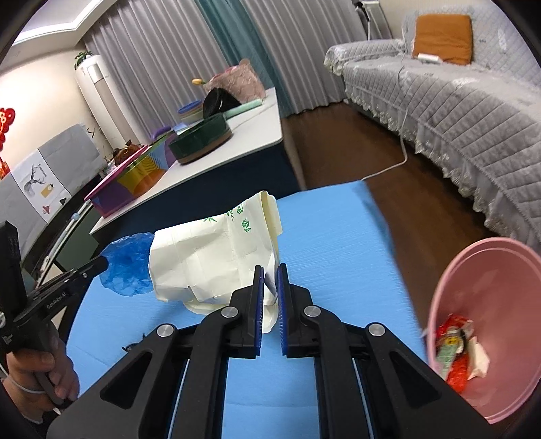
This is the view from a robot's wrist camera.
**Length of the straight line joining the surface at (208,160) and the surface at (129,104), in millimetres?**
about 2271 millimetres

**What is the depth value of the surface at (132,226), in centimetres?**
about 41.5 centimetres

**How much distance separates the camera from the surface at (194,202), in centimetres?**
about 37.0 centimetres

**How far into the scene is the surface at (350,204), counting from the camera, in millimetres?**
about 286 millimetres

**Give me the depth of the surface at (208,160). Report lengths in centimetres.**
about 36.2 centimetres

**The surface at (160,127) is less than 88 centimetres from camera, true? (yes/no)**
no

